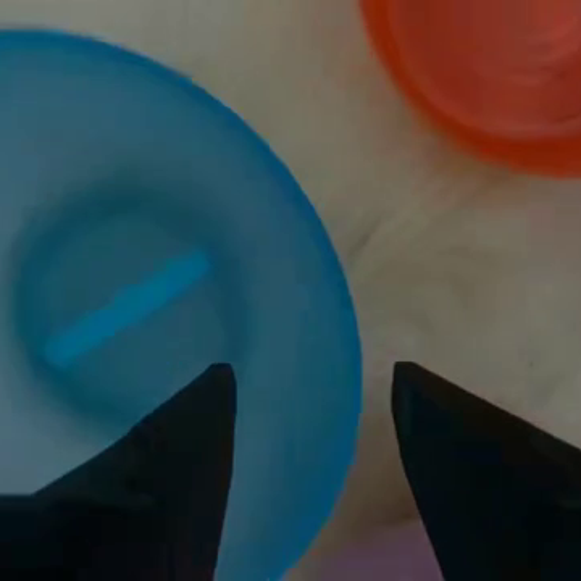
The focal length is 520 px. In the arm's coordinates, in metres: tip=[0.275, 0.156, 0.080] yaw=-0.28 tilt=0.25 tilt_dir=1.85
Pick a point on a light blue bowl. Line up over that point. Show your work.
Light blue bowl: pixel (41, 241)
Going straight down, the gripper lands at: (333, 317)
Offset right in the picture ~ -0.110 m
Offset up in the picture ~ 0.028 m
Picture right, in the arm's axes = (cos(yaw), sin(yaw)) = (cos(-0.28), sin(-0.28)) = (0.961, -0.276)
Picture up, in the arm's axes = (-sin(yaw), cos(yaw)) = (0.276, 0.961)
Move = offset right * picture right + offset up * picture up = -0.110 * (0.961, -0.276) + 0.028 * (0.276, 0.961) = (-0.098, 0.057) m
Target = tip + move = (0.275, 0.156) + (-0.098, 0.057) = (0.177, 0.213) m
Distance to move = sqrt((-0.098)**2 + 0.057**2) = 0.113 m
Lined up before the move (within 0.02 m)? 0.113 >= 0.02, so no
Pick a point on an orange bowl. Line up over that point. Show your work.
Orange bowl: pixel (580, 87)
Going straight down, the gripper lands at: (333, 317)
Offset right in the picture ~ 0.077 m
Offset up in the picture ~ 0.076 m
Picture right, in the arm's axes = (cos(yaw), sin(yaw)) = (cos(-0.28), sin(-0.28)) = (0.961, -0.276)
Picture up, in the arm's axes = (-sin(yaw), cos(yaw)) = (0.276, 0.961)
Move = offset right * picture right + offset up * picture up = 0.077 * (0.961, -0.276) + 0.076 * (0.276, 0.961) = (0.095, 0.052) m
Target = tip + move = (0.275, 0.156) + (0.095, 0.052) = (0.370, 0.208) m
Distance to move = sqrt(0.095**2 + 0.052**2) = 0.108 m
Lined up before the move (within 0.02 m)? 0.108 >= 0.02, so no
